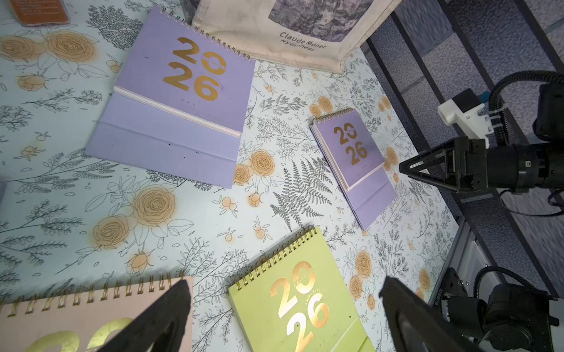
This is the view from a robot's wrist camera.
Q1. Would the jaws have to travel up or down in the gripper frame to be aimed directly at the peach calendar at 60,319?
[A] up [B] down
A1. [B]

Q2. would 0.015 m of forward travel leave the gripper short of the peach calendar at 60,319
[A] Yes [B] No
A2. [A]

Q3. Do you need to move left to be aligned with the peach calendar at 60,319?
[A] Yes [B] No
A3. [A]

